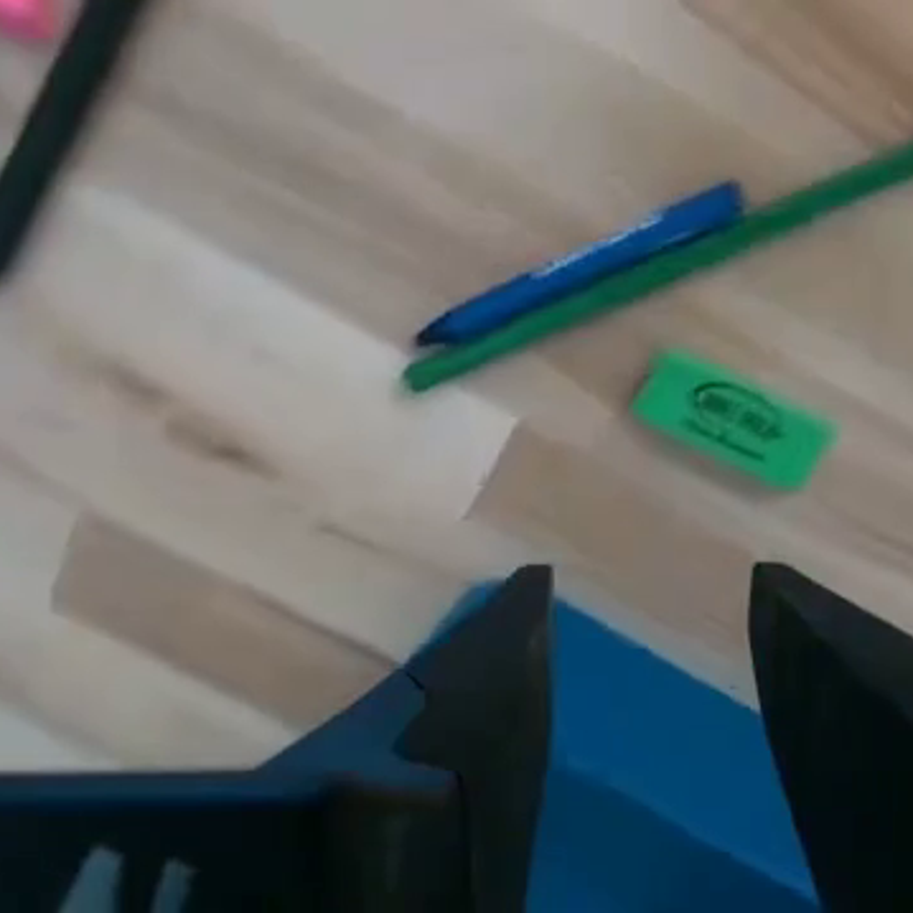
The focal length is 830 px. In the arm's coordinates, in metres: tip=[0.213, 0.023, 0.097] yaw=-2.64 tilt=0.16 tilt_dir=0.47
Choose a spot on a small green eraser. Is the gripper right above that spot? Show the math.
Small green eraser: at (700, 403)
Where the gripper would land: (692, 386)
Gap right in the image ≈ 0.003 m
Gap up in the image ≈ -0.004 m
Image right, in the arm's axes = (cos(yaw), sin(yaw)) = (cos(-2.64), sin(-2.64)) = (-0.877, -0.481)
Image up, in the arm's axes = (-sin(yaw), cos(yaw)) = (0.481, -0.877)
Move = gap right × image right + gap up × image up = 0.003 × (-0.877, -0.481) + (-0.004) × (0.481, -0.877) = (-0.005, 0.002) m
Goal = tip + move = (0.213, 0.023) + (-0.005, 0.002) = (0.208, 0.025) m
Distance to move = √((-0.005)² + 0.002²) = 0.005 m
Lined up (within 0.02 m)? 0.005 < 0.02, so yes
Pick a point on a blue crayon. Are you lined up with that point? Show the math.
Blue crayon: at (700, 214)
Where the gripper would land: (692, 386)
Gap right in the image ≈ 0.000 m
Gap up in the image ≈ 0.042 m
Image right, in the arm's axes = (cos(yaw), sin(yaw)) = (cos(-2.64), sin(-2.64)) = (-0.877, -0.481)
Image up, in the arm's axes = (-sin(yaw), cos(yaw)) = (0.481, -0.877)
Move = gap right × image right + gap up × image up = 0.000 × (-0.877, -0.481) + 0.042 × (0.481, -0.877) = (0.020, -0.037) m
Goal = tip + move = (0.213, 0.023) + (0.020, -0.037) = (0.233, -0.014) m
Distance to move = √(0.020² + (-0.037)²) = 0.042 m
Lined up (within 0.02 m)? 0.042 ≥ 0.02, so no
